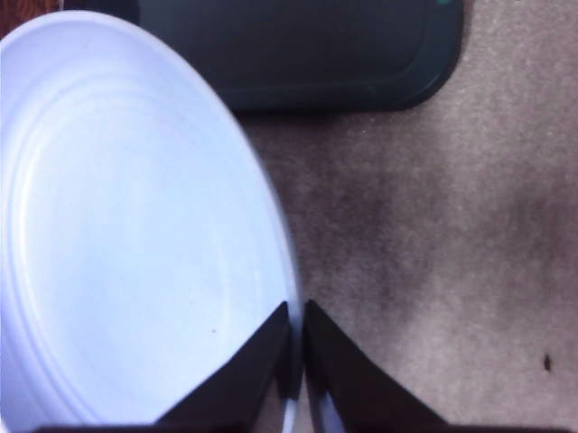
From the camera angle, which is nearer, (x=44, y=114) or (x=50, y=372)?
(x=44, y=114)

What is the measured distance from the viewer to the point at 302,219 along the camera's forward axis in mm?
187

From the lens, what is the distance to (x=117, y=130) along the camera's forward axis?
157mm

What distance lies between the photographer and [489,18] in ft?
0.50

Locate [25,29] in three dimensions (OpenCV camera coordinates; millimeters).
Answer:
(-92, -63, 138)

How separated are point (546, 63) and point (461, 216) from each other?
60 mm

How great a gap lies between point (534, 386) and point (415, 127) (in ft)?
0.33

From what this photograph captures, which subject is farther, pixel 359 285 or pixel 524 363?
pixel 359 285

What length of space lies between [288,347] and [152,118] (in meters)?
0.10

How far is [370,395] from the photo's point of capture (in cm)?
7.3

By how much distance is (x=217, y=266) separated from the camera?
0.481 ft

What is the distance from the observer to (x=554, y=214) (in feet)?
0.45

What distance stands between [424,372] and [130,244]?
12.7 cm

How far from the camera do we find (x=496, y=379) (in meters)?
0.14

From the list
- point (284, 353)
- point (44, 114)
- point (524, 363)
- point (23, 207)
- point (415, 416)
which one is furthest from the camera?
point (23, 207)

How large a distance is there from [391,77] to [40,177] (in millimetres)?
160

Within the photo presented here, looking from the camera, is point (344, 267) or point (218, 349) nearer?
point (218, 349)

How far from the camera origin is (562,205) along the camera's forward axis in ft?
0.45

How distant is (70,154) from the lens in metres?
0.17

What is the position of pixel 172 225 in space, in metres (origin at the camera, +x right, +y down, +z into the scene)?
(-0.048, 0.004, 0.156)

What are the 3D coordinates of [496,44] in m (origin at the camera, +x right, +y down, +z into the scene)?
(0.073, -0.062, 0.149)

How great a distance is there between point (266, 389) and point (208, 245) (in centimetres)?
8.0

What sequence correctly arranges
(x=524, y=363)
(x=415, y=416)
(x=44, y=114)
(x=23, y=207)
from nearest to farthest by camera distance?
(x=415, y=416)
(x=524, y=363)
(x=44, y=114)
(x=23, y=207)
